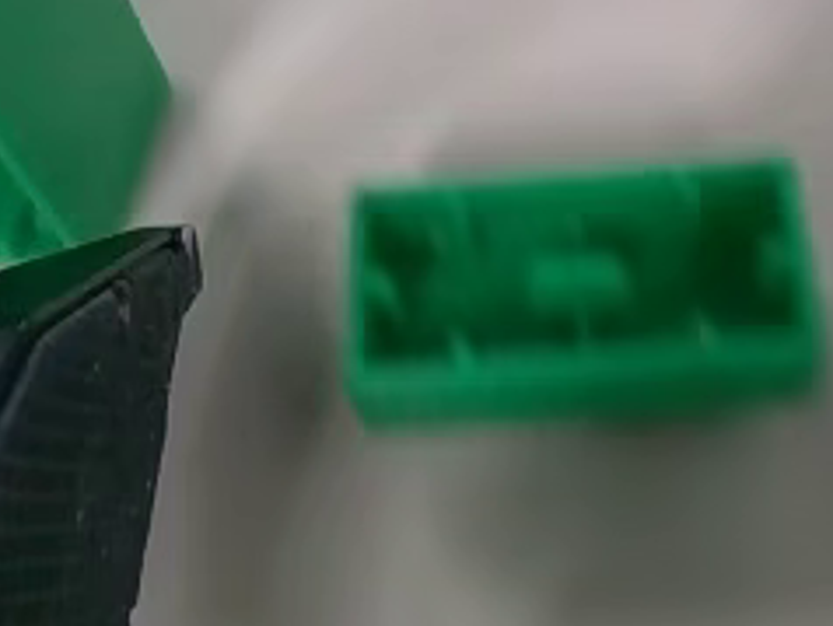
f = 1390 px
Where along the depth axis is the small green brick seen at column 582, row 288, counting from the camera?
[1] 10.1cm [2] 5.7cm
1
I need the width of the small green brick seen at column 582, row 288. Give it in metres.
0.018m
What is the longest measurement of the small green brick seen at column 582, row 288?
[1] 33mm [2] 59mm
1
